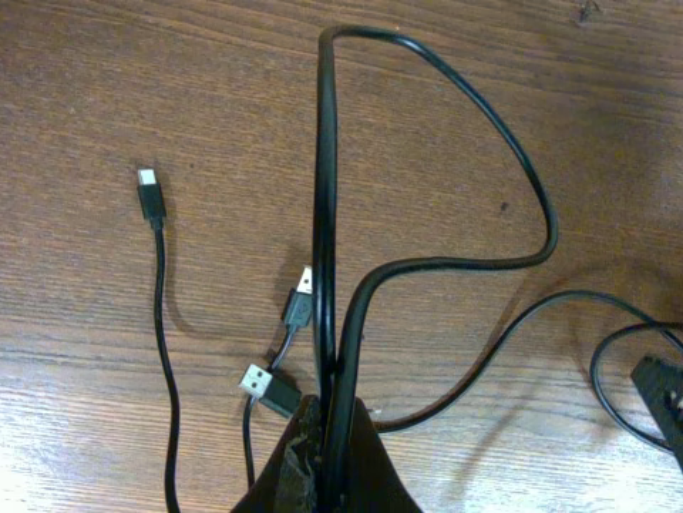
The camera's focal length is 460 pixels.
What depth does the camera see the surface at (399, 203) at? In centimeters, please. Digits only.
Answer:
22.7
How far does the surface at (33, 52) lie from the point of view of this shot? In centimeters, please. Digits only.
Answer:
20.9
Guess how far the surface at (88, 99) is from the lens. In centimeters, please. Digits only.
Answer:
21.2
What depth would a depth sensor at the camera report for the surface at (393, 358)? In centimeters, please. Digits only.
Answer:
23.4
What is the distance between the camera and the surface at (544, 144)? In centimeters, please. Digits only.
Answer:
23.0
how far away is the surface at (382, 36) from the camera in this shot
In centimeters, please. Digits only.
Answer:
21.9
